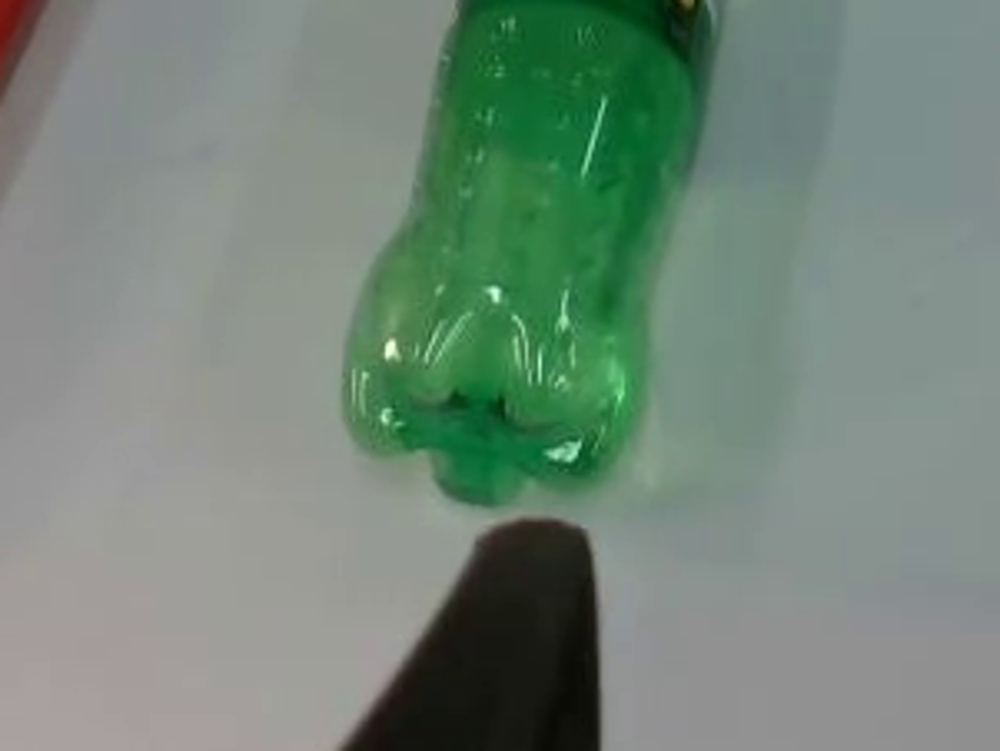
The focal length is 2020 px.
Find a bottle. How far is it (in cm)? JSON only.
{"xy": [500, 350], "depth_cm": 41.0}
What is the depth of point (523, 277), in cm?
41.8
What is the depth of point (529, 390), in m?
0.41
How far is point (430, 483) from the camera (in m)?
0.44
